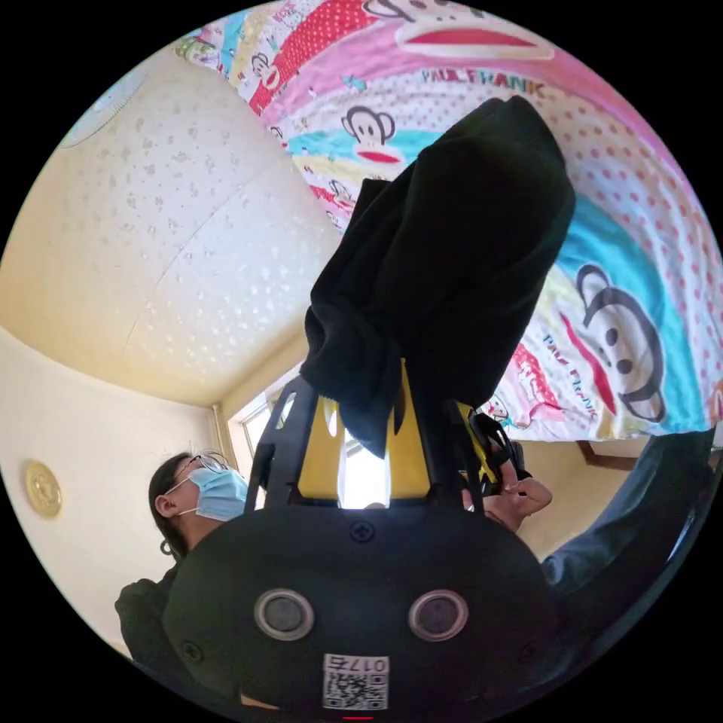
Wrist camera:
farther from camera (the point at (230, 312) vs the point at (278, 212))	The point at (230, 312)
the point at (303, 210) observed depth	1.08 m
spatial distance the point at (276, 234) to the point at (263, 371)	1.37 m
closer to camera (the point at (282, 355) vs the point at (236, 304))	The point at (236, 304)
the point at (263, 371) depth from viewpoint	2.06 m
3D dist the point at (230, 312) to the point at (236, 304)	0.09 m
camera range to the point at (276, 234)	1.14 m
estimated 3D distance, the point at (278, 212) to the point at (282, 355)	1.32 m
